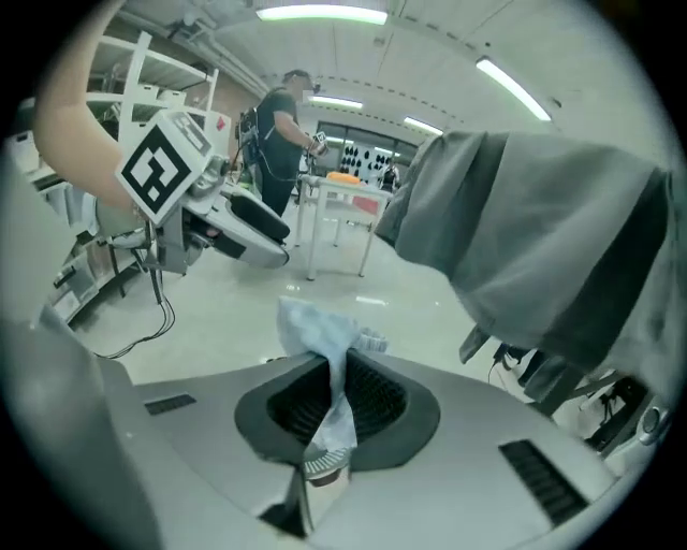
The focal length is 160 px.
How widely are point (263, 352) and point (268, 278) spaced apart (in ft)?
2.12

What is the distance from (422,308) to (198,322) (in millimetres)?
1665

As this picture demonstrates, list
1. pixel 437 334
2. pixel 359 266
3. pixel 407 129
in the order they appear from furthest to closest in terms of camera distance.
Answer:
pixel 407 129, pixel 359 266, pixel 437 334

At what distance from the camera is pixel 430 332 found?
109.4 cm

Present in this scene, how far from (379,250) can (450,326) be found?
1.35 metres

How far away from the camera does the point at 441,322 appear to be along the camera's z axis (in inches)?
47.55

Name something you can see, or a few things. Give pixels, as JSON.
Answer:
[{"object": "pinched cloth", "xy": [319, 336]}]

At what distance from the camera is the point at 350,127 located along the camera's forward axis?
3.96m

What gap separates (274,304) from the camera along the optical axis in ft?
3.37

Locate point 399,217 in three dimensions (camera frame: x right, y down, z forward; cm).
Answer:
(10.5, -9.9, 28.4)

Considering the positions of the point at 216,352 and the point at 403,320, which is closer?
the point at 216,352

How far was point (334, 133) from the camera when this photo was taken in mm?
4109

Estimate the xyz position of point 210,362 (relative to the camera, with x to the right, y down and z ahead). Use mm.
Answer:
(-653, 453, 599)

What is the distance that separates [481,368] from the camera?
840 millimetres

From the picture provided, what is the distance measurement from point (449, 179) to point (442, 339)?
1.23 m

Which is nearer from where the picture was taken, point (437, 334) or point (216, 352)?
point (216, 352)

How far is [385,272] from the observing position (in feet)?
5.70

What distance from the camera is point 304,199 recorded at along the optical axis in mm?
1575
